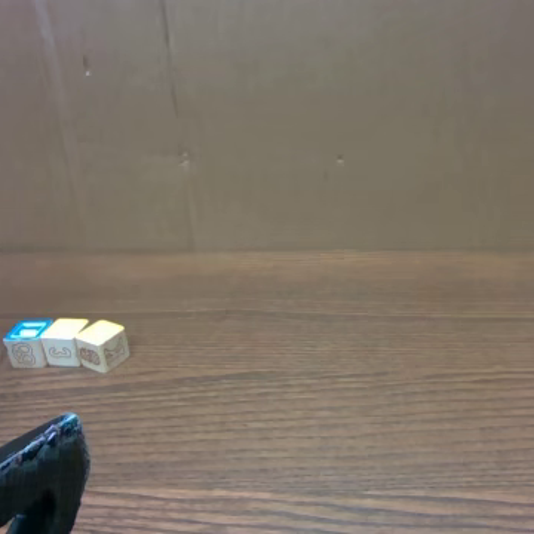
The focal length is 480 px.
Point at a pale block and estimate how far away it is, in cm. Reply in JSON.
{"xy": [101, 341], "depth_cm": 39.7}
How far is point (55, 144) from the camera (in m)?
0.583
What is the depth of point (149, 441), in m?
0.338
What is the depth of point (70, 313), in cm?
49.5
